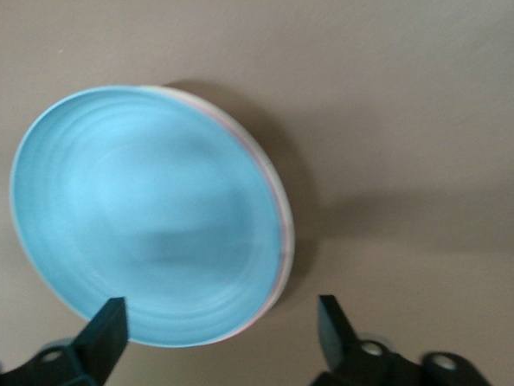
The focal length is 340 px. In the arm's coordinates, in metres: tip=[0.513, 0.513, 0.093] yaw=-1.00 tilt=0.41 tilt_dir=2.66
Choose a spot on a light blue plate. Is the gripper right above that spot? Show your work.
Light blue plate: at (145, 217)
Going straight down, the gripper lands at: (265, 238)
Error right in the image ≈ -0.094 m
Error up in the image ≈ 0.003 m
Image right, in the arm's axes = (cos(yaw), sin(yaw)) = (cos(-1.00), sin(-1.00)) = (0.540, -0.841)
Image up, in the arm's axes = (-sin(yaw), cos(yaw)) = (0.841, 0.540)
Move = error right × image right + error up × image up = -0.094 × (0.540, -0.841) + 0.003 × (0.841, 0.540) = (-0.048, 0.081) m
Goal = tip + move = (0.513, 0.513) + (-0.048, 0.081) = (0.465, 0.594) m
Distance to move = √((-0.048)² + 0.081²) = 0.094 m
Lined up (within 0.02 m)? 0.094 ≥ 0.02, so no
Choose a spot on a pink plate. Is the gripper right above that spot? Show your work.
Pink plate: at (287, 240)
Going straight down, the gripper lands at: (265, 238)
Error right in the image ≈ 0.016 m
Error up in the image ≈ 0.004 m
Image right, in the arm's axes = (cos(yaw), sin(yaw)) = (cos(-1.00), sin(-1.00)) = (0.540, -0.841)
Image up, in the arm's axes = (-sin(yaw), cos(yaw)) = (0.841, 0.540)
Move = error right × image right + error up × image up = 0.016 × (0.540, -0.841) + 0.004 × (0.841, 0.540) = (0.012, -0.011) m
Goal = tip + move = (0.513, 0.513) + (0.012, -0.011) = (0.525, 0.502) m
Distance to move = √(0.012² + (-0.011)²) = 0.016 m
Lined up (within 0.02 m)? 0.016 < 0.02, so yes
